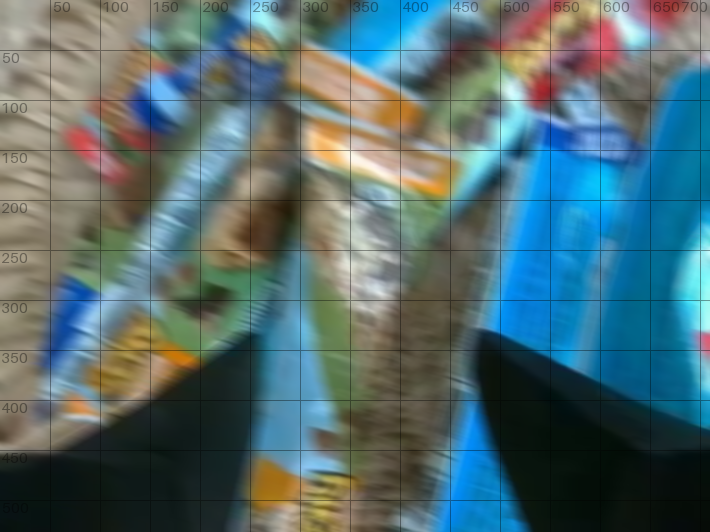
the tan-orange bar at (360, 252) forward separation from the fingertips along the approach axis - 0.7 inches
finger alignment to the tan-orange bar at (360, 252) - left: 0.1 inches, up: 0.7 inches
